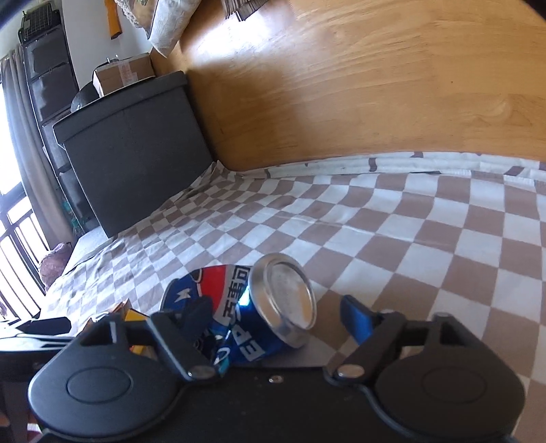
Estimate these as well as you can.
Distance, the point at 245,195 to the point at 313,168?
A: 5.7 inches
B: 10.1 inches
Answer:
A
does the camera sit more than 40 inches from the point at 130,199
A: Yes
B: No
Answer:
B
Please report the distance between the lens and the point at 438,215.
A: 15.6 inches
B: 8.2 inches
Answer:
B
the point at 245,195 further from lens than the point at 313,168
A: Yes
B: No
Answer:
A
